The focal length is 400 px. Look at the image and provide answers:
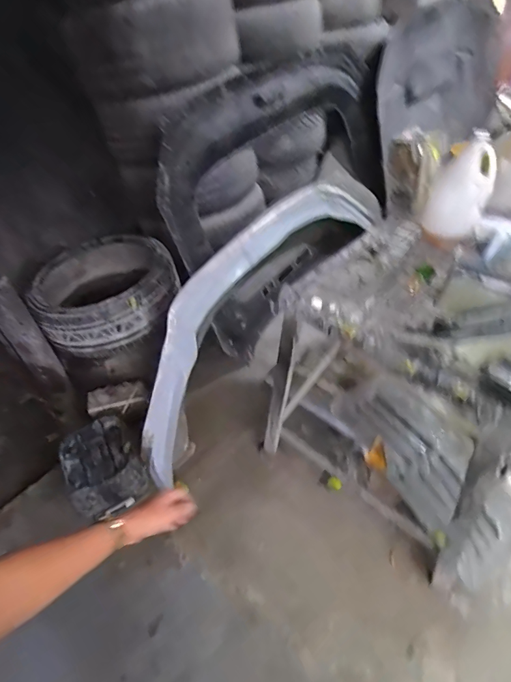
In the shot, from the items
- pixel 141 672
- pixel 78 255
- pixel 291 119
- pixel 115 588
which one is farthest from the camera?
pixel 291 119

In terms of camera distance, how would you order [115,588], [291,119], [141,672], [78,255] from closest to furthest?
[141,672] → [115,588] → [78,255] → [291,119]

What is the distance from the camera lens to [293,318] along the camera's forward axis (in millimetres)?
1077

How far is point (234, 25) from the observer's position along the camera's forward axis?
175.5cm

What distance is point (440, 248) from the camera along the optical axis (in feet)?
4.45

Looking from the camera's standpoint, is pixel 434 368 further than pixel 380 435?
No

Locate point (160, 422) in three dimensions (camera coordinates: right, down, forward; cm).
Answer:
(-33.8, 28.7, 140.3)

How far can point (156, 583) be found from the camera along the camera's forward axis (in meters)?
1.37

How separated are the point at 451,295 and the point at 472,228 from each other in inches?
17.38

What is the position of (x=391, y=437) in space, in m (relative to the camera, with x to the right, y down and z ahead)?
(0.482, 0.343, 1.406)

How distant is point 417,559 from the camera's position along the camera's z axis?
130.0 cm

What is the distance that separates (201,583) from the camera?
136.2 centimetres

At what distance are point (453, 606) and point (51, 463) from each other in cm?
167.0

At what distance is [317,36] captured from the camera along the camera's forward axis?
2.27 m

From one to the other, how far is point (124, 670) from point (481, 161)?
1.84 meters

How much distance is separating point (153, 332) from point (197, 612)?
3.503 ft

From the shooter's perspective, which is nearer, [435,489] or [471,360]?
[471,360]

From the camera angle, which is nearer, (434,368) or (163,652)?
(434,368)

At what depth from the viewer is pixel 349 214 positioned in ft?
7.14

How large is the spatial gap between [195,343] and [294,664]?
107.0 centimetres

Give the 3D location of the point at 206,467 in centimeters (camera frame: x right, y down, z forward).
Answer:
(-19.8, 51.7, 161.9)

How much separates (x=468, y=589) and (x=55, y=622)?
1307 mm

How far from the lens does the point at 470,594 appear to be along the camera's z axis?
122.3 centimetres
